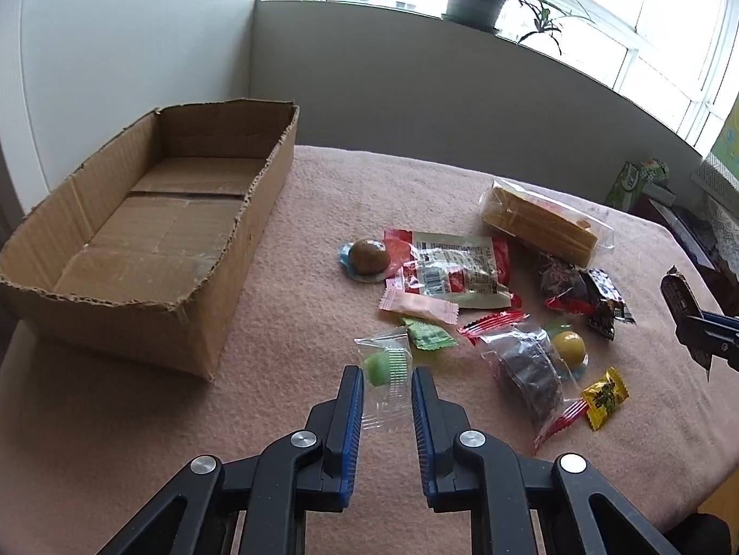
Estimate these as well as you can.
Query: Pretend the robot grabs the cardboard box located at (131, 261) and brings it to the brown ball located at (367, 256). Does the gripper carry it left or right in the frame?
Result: right
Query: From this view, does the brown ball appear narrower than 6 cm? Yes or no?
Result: yes
